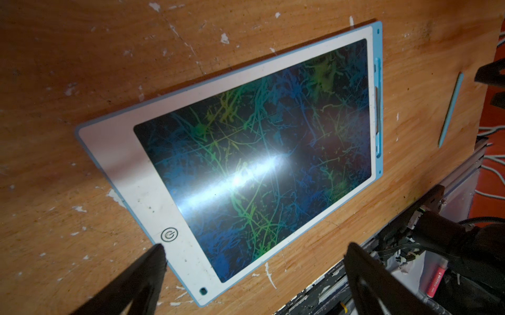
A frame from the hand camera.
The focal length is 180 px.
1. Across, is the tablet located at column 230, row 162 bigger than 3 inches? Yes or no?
Yes.
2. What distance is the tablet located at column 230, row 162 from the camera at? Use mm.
From the lens, the tablet located at column 230, row 162 is about 158 millimeters away.
